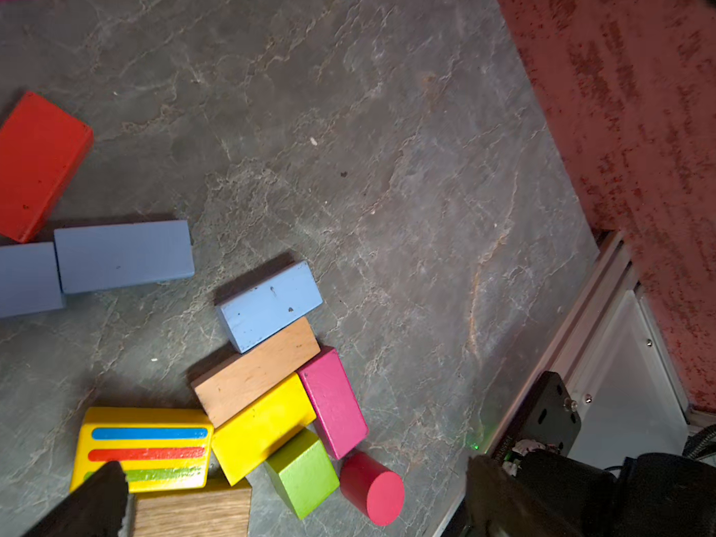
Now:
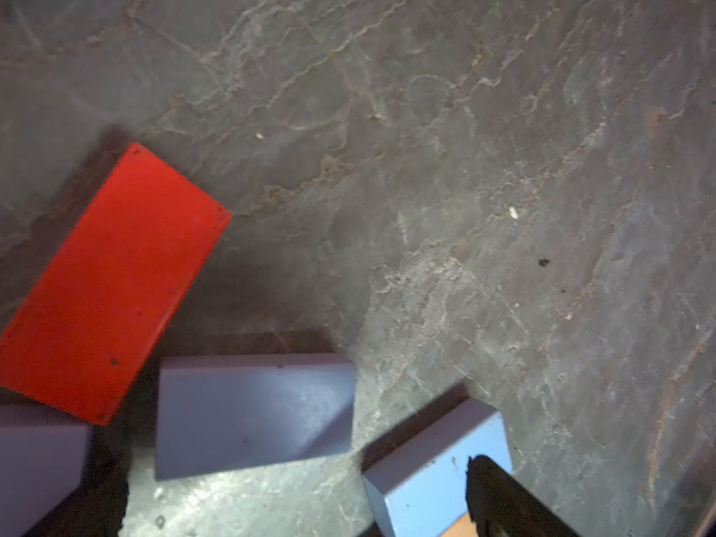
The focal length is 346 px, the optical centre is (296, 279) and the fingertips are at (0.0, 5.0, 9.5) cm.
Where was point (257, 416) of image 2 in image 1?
[124, 253]
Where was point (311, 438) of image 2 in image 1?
[162, 265]
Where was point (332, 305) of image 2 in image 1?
[179, 196]
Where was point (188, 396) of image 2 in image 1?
[77, 242]
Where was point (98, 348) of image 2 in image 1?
[15, 199]
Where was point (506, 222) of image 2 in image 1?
[308, 147]
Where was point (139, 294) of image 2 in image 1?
[38, 171]
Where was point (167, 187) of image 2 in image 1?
[51, 114]
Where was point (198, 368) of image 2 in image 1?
[83, 227]
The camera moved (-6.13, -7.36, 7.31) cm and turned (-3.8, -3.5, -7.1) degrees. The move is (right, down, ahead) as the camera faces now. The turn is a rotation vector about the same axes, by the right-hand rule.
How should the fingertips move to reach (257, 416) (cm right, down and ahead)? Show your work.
Match in image 1: (124, 253)
Lens distortion: small
Corrected for the turn = (124, 253) rotated by (3.8, 3.5, 7.1) degrees = (154, 211)
Disparity in y = 211 - 416 = -205 px
Pixels from centre = 211 - 279 = -68 px
Depth = (focal length * move down - pixels from centre * move ahead) / disparity = (346 * (-7.36) - (-68) * 7.31) / (-205) = (-2546.56 - (-497.08)) / (-205) = -2049.48 / (-205) = 10.0 cm
Right of the camera: about -1.1 cm
Down from the camera: about 3.7 cm
Offset = (right, down, depth) - fingertips = (-1.1, 3.7, 10.0) - (0.0, 5.0, 9.5) = (-1.1, -1.3, 0.5) cm
Between the fingers? maybe
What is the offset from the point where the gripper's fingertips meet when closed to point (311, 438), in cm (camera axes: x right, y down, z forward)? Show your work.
Match in image 1: (162, 265)
Lens distortion: small
Corrected for the turn = (162, 265) rotated by (3.8, 3.5, 7.1) degrees = (189, 228)
Disparity in y = 228 - 438 = -210 px
Pixels from centre = 228 - 279 = -51 px
Depth = (focal length * move down - pixels from centre * move ahead) / disparity = (346 * (-7.36) - (-51) * 7.31) / (-210) = (-2546.56 - (-372.81)) / (-210) = -2173.75 / (-210) = 10.4 cm
Right of the camera: about 0.5 cm
Down from the camera: about 4.5 cm
Offset = (right, down, depth) - fingertips = (0.5, 4.5, 10.4) - (0.0, 5.0, 9.5) = (0.5, -0.5, 0.9) cm
Between the fingers? maybe
